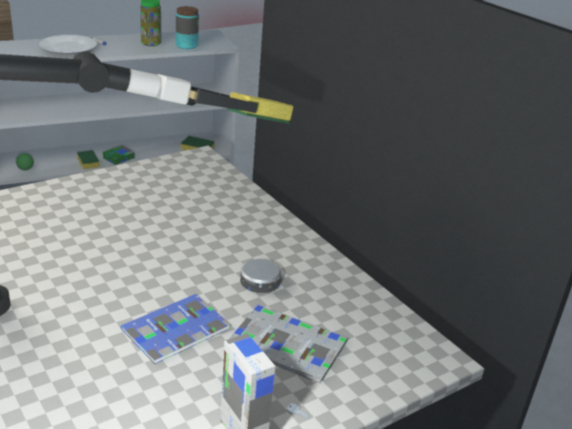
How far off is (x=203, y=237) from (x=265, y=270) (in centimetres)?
22.2

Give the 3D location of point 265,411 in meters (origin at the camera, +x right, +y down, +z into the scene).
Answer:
(-0.032, 0.302, 1.109)

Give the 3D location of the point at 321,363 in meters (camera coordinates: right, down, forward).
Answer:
(0.064, 0.272, 1.323)

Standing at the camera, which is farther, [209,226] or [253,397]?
[209,226]

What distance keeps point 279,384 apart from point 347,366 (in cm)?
13.8

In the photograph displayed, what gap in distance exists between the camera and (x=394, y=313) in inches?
58.42

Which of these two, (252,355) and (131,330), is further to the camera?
(131,330)

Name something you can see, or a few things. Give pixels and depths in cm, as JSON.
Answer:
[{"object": "box", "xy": [246, 385], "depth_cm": 107.2}, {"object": "can", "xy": [260, 276], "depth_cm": 149.5}, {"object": "book", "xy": [174, 328], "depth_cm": 137.0}, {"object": "sponge", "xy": [265, 108], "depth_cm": 141.1}]

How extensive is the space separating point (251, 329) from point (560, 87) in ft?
2.325

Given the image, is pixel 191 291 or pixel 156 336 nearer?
pixel 156 336

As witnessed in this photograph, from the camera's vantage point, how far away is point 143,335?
1.344 m

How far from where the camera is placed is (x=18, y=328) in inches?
52.96

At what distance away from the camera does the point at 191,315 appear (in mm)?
1407

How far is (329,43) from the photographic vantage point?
1.783 m

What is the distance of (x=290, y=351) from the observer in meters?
1.343

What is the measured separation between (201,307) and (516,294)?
63.3 cm

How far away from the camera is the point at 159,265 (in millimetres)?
1557

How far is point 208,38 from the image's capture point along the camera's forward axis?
260.4cm
